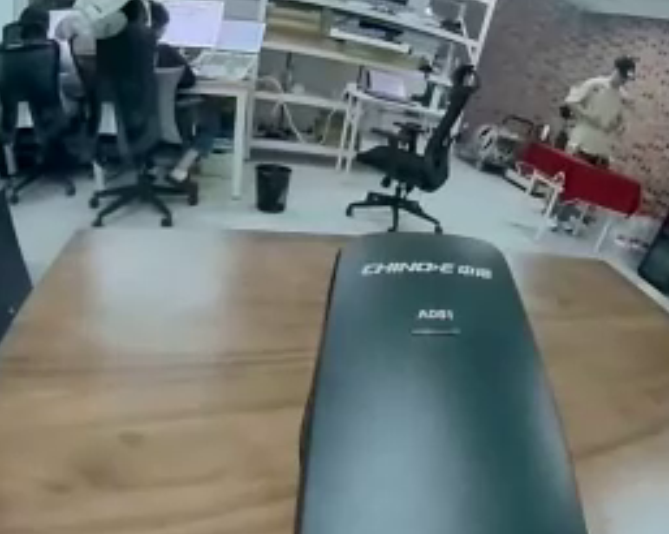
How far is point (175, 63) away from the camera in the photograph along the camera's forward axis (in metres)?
1.961

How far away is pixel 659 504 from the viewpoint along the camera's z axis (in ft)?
0.715

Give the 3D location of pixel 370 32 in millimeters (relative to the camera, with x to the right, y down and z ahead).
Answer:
(259, -2096, 3323)

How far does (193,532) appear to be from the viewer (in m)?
0.197

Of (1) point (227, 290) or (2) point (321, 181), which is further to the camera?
(2) point (321, 181)

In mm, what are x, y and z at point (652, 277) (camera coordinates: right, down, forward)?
(2549, -3, 2547)

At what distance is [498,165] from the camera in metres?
4.655

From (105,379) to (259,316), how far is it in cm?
15.1

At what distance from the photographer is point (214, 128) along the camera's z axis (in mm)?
2393

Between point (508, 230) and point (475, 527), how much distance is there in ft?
10.541

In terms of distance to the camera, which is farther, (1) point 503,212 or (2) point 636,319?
(1) point 503,212

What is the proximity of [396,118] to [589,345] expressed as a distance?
10.527 ft

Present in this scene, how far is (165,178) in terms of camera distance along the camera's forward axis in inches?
88.88

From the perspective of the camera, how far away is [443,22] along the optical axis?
3311 mm

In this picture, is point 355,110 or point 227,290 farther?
point 355,110

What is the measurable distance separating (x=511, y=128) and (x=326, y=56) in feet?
9.337

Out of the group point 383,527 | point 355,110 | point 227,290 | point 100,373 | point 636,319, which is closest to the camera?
point 383,527

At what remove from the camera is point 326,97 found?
11.527 ft

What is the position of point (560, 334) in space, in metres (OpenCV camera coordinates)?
(0.285, 0.080, 0.435)

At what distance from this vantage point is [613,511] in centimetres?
21.6

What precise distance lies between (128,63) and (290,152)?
211.2 centimetres

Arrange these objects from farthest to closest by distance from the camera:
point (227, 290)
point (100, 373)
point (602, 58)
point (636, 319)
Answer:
point (602, 58)
point (636, 319)
point (227, 290)
point (100, 373)

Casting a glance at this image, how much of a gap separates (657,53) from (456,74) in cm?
258.9
